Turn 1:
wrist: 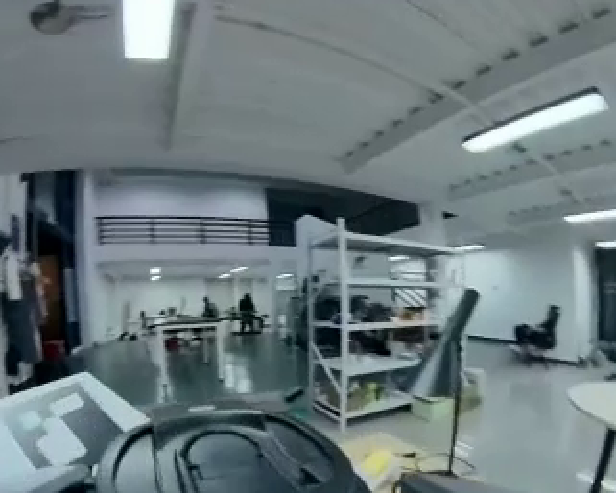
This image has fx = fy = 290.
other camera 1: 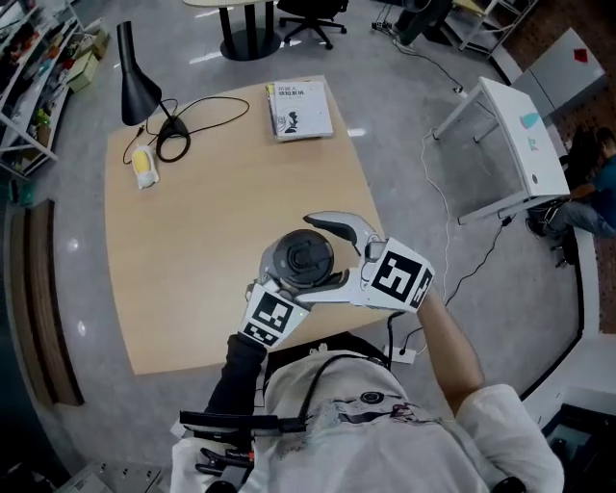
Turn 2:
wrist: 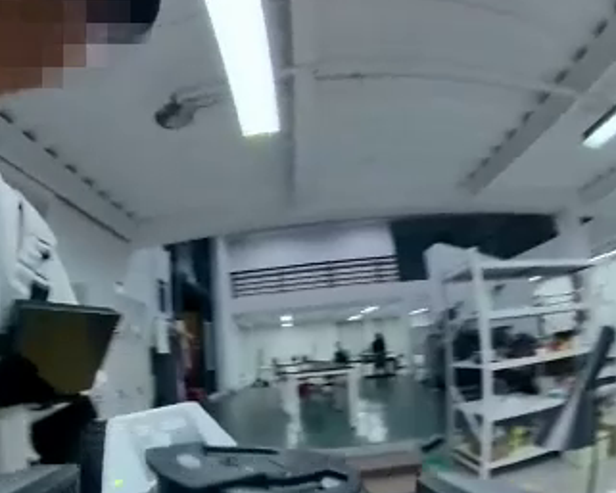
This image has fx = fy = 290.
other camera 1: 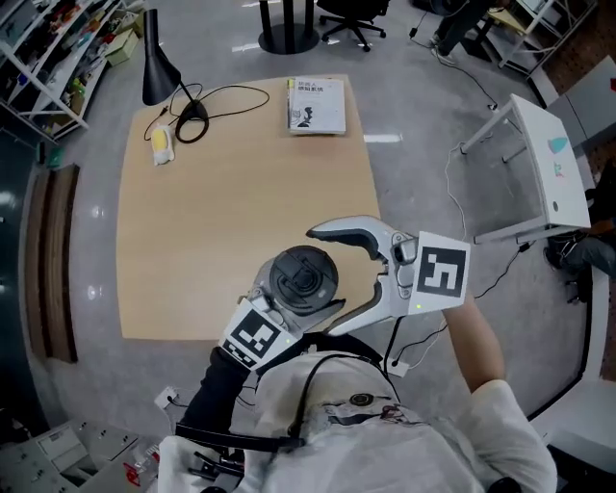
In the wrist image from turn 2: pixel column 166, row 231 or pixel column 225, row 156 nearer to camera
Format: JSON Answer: {"value": "pixel column 225, row 156"}
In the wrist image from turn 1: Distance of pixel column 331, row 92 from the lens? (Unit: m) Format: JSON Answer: {"value_m": 2.31}
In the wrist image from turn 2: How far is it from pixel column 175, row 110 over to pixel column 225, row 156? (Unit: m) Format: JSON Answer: {"value_m": 0.97}
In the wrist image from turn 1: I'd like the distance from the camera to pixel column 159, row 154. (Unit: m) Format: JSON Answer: {"value_m": 2.56}
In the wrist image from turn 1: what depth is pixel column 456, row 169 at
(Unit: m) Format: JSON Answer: {"value_m": 3.63}
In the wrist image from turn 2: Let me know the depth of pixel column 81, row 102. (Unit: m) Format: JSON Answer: {"value_m": 1.45}
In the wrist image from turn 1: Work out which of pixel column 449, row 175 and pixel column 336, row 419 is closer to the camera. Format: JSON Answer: {"value": "pixel column 336, row 419"}
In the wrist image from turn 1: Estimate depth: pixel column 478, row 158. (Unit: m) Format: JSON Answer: {"value_m": 3.28}
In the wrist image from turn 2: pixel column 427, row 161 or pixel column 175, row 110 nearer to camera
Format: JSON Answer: {"value": "pixel column 175, row 110"}
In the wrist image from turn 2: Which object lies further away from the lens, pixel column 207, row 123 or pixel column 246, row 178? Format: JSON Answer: {"value": "pixel column 246, row 178"}
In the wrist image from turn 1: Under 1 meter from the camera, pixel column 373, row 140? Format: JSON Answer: {"value": false}
